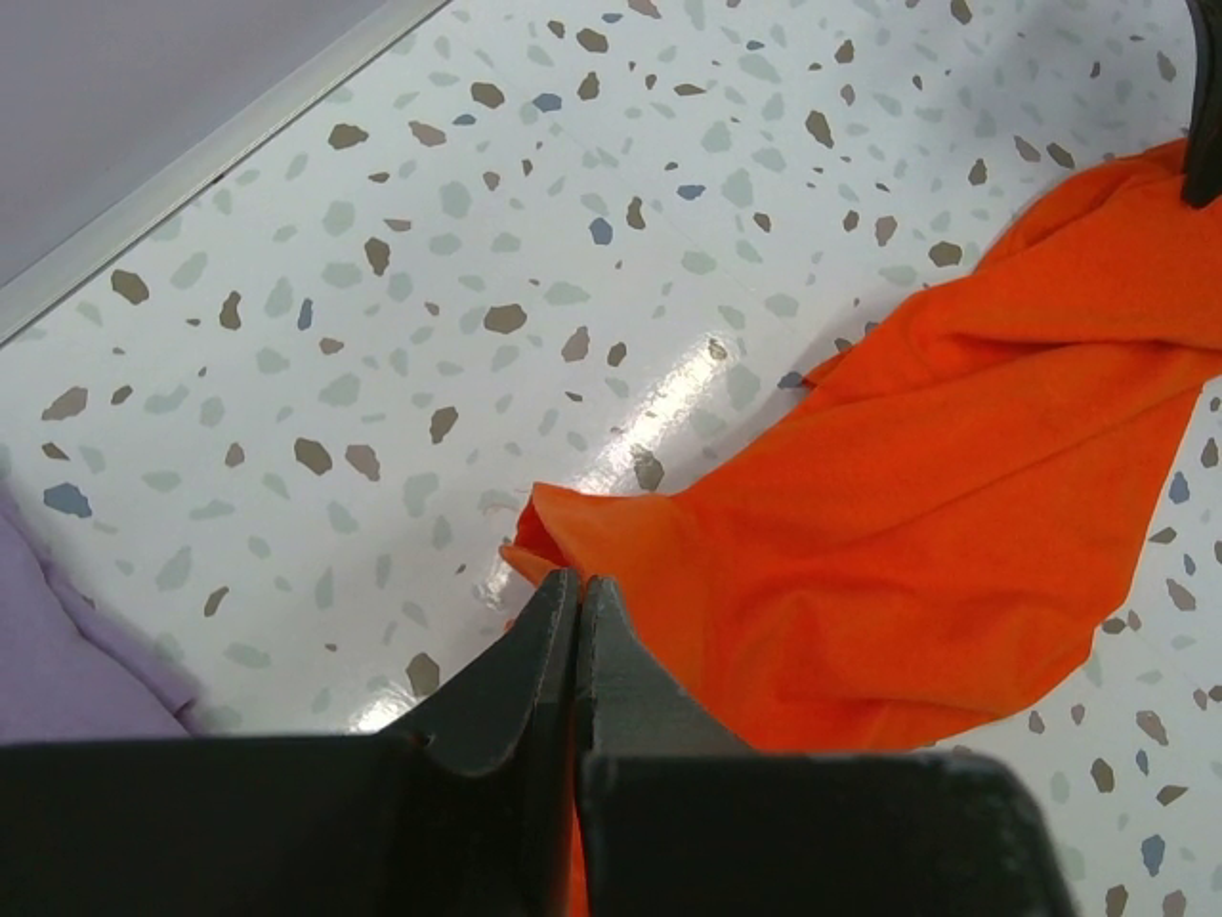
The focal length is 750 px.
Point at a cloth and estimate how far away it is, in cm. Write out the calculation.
Pixel: (909, 558)
Endpoints: (846, 352), (1043, 695)
Apparent span = √((1043 - 846)² + (695 - 352)²) = 396 px
Real span ≈ 18.6 cm
Distance = focal length · real span / apparent span = 750 · 18.6 / 396 = 35.2 cm
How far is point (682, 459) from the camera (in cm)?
37.0
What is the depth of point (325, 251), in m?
0.365
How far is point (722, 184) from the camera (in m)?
0.409
